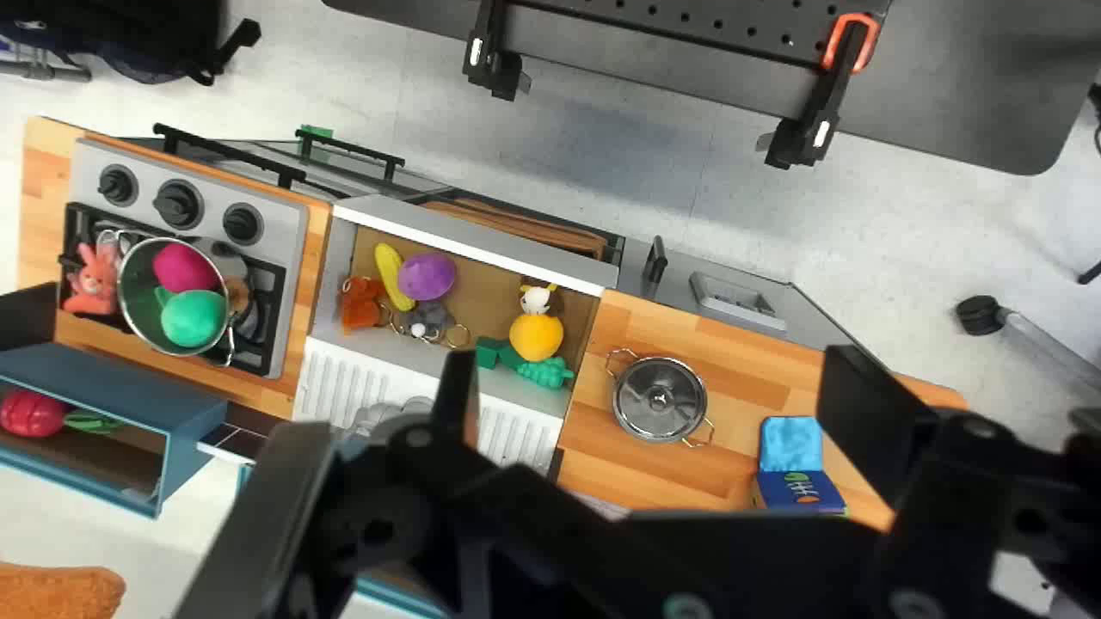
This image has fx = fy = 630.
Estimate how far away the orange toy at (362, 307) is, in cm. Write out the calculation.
True span ~ 6.4 cm
Edge pixels: (362, 277), (362, 327)
Span in pixels = 327 - 277 = 50 px
Distance from the camera = focal length * true span / span in pixels = 630 * 6.4 / 50 = 80.6 cm
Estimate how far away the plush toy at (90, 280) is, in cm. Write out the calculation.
True span ~ 7.4 cm
Edge pixels: (89, 313), (91, 248)
Span in pixels = sqrt((91 - 89)**2 + (313 - 248)**2) = 65 px
Distance from the camera = focal length * true span / span in pixels = 630 * 7.4 / 65 = 71.7 cm
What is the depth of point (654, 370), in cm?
66.6
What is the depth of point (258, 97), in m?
1.272
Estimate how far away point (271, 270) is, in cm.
72.6
